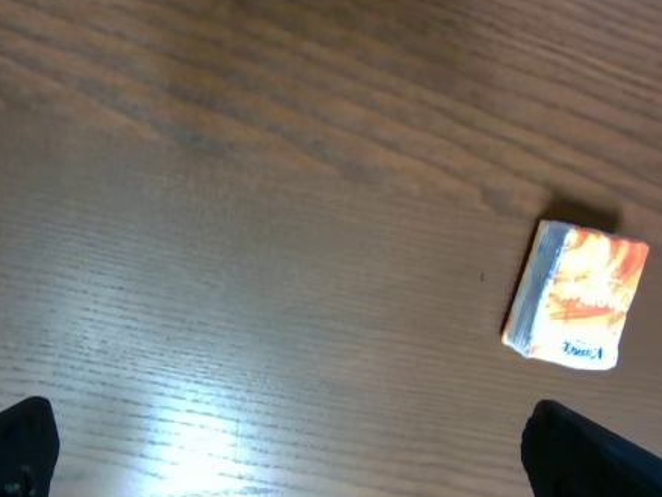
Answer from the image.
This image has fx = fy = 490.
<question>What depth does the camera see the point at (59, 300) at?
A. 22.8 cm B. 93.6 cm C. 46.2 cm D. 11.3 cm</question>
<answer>A. 22.8 cm</answer>
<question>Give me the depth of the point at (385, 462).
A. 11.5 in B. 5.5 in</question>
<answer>A. 11.5 in</answer>
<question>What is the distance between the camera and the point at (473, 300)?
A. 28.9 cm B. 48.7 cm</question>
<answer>A. 28.9 cm</answer>
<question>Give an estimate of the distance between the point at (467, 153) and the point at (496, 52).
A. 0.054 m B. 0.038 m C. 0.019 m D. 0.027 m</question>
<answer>A. 0.054 m</answer>
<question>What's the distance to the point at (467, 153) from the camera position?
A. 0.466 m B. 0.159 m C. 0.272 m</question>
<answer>C. 0.272 m</answer>
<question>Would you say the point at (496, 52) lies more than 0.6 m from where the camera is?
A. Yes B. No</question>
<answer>B. No</answer>
